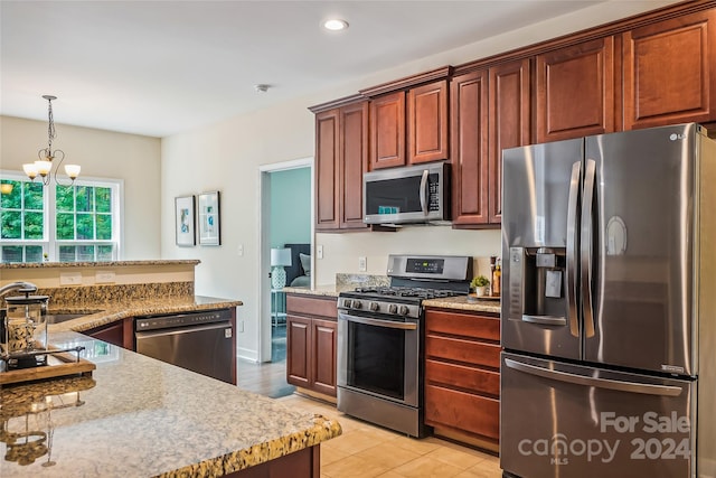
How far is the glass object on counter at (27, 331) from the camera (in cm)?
148.5
